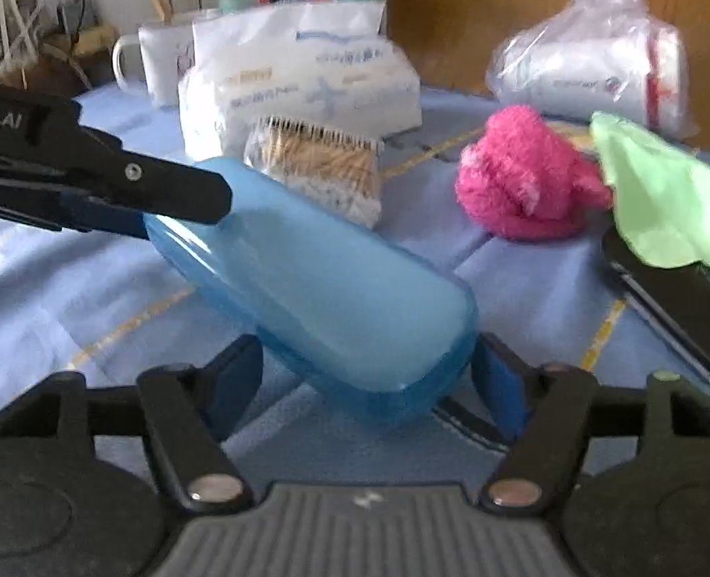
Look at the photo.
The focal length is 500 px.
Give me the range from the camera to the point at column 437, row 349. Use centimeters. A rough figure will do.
It's about 12 centimeters away.
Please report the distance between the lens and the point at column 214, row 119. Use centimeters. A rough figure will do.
I'd estimate 28 centimeters.
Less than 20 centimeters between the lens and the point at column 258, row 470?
Yes
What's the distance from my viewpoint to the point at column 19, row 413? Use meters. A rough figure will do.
I'd estimate 0.07 meters.
